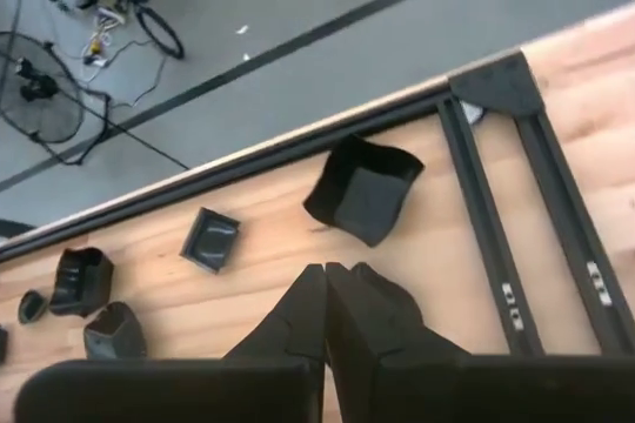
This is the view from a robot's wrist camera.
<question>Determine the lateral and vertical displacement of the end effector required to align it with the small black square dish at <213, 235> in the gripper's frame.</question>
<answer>left by 9.8 cm and down by 11.9 cm</answer>
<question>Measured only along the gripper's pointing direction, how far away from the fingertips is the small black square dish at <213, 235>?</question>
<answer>about 30.2 cm</answer>
